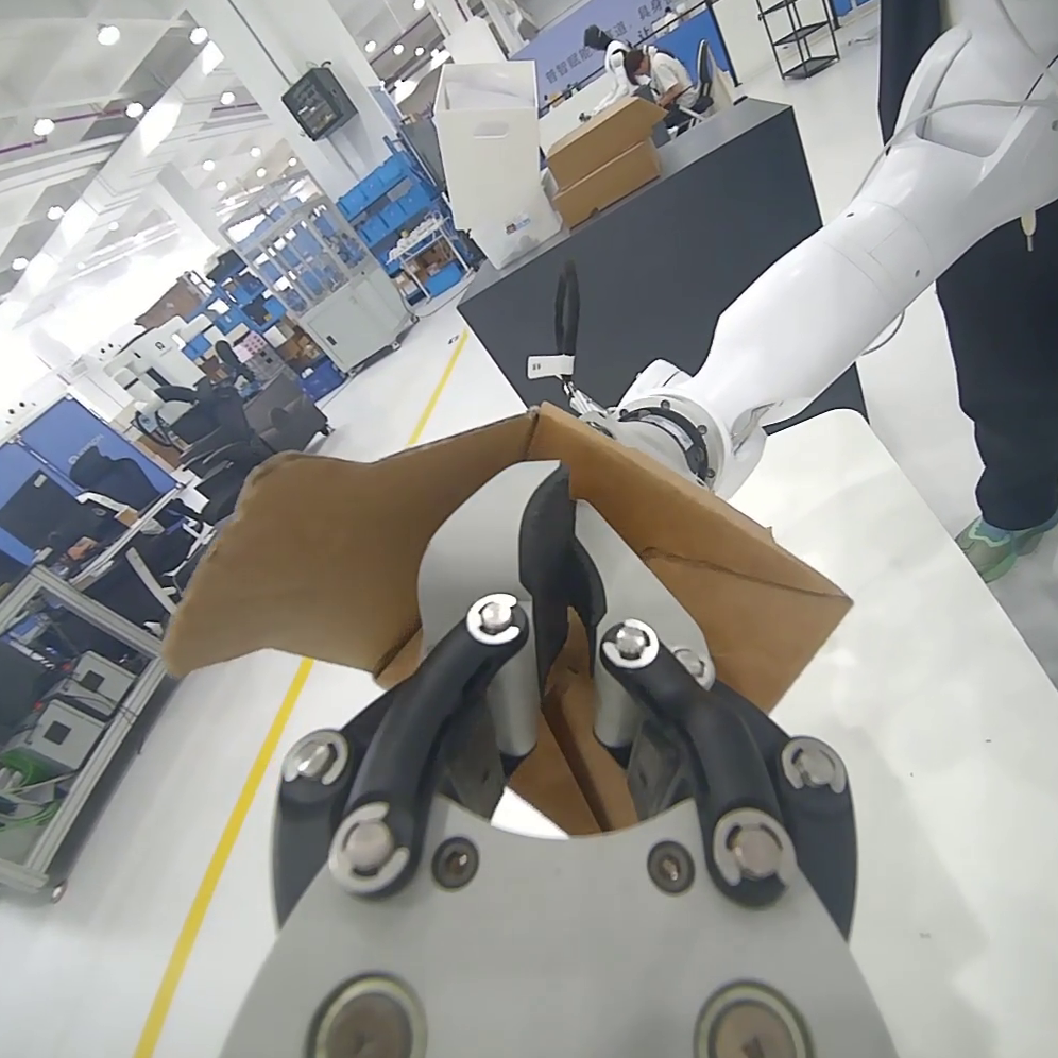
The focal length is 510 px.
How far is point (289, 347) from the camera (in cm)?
613.8
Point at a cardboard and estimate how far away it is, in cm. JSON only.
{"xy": [629, 170], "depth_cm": 96.8}
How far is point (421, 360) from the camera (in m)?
4.807
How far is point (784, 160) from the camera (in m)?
0.887
